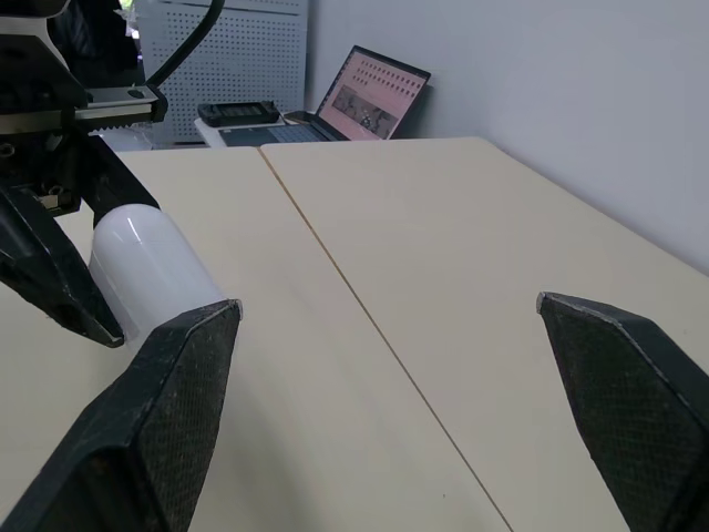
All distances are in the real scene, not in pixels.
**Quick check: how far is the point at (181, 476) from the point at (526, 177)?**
I get 67.2cm.

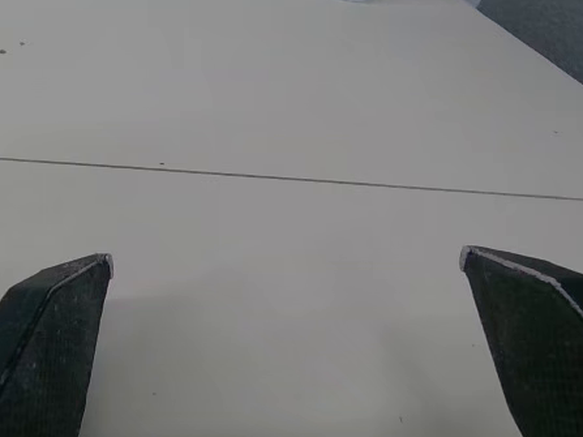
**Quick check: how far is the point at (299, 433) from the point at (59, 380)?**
I get 5.6cm.

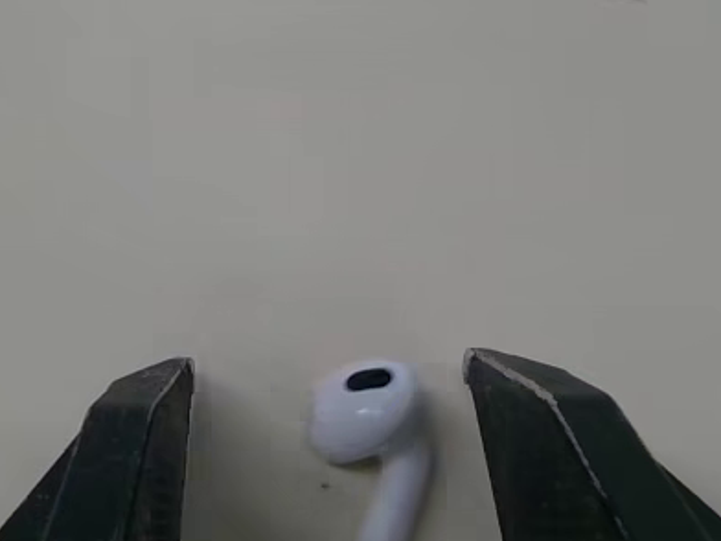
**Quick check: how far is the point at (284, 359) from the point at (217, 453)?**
I get 1.7cm.

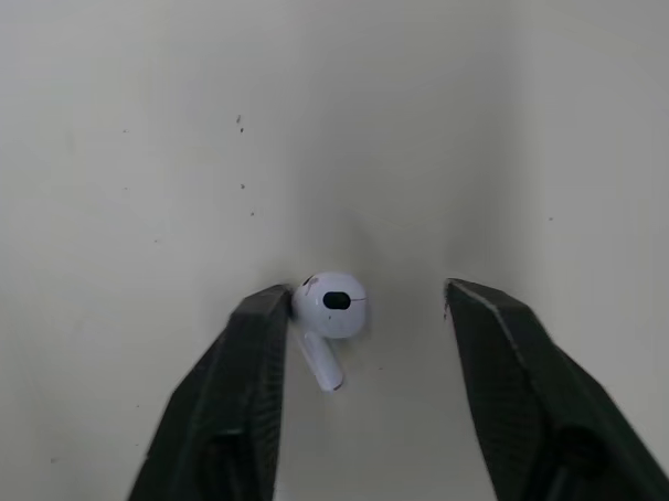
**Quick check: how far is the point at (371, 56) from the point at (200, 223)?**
I get 5.4cm.

